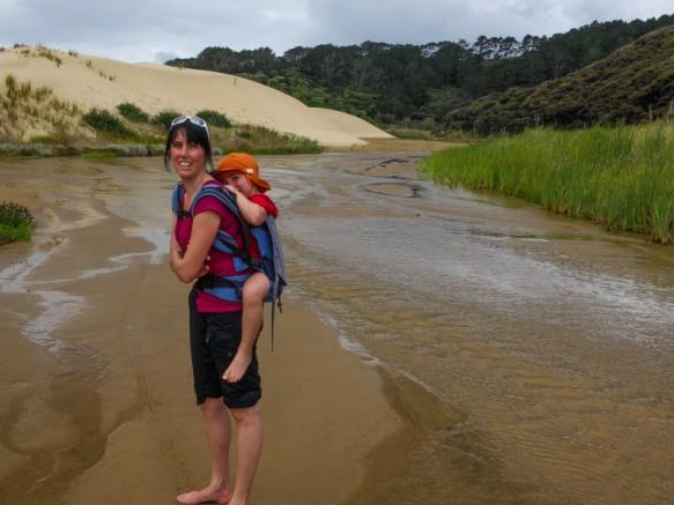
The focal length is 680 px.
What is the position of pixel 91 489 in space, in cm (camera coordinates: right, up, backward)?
(-108, -104, -299)

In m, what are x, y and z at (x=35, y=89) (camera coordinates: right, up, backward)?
(-13.92, 7.51, -30.72)

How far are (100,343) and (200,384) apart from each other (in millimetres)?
2234

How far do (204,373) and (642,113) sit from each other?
92.3 feet

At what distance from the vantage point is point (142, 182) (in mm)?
16315

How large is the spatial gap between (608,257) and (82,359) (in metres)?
7.00

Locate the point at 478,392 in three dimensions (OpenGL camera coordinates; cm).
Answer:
(88, -87, -432)

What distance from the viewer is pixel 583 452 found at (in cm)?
360

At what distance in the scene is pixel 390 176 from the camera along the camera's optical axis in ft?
74.9

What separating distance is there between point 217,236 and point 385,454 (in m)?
1.55

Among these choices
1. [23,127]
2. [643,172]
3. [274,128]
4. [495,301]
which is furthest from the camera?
[274,128]

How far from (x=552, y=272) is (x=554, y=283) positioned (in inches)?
24.2

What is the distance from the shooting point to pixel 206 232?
2584mm

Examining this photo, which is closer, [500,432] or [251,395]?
[251,395]

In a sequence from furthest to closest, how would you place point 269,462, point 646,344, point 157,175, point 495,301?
point 157,175 > point 495,301 > point 646,344 > point 269,462

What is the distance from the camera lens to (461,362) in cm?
484

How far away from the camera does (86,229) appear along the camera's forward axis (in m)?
9.36

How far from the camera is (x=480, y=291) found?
22.6ft

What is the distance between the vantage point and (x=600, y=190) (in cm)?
1241

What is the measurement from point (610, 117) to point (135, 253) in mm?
25576

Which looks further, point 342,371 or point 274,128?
point 274,128

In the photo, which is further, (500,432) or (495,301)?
(495,301)

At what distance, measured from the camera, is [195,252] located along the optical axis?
8.51 ft
